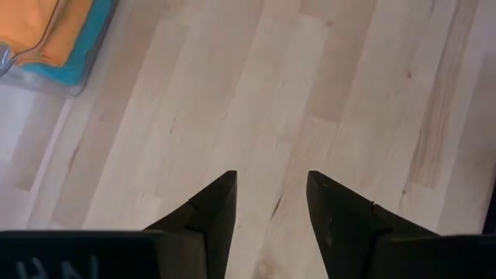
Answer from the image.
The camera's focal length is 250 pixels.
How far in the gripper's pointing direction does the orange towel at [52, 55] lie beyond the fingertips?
0.219 m

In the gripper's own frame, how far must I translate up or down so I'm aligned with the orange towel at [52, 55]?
0.052 m up

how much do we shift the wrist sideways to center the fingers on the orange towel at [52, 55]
0.249 m to the left

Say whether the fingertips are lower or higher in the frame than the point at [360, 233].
higher

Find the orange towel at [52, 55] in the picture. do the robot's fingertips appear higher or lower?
lower

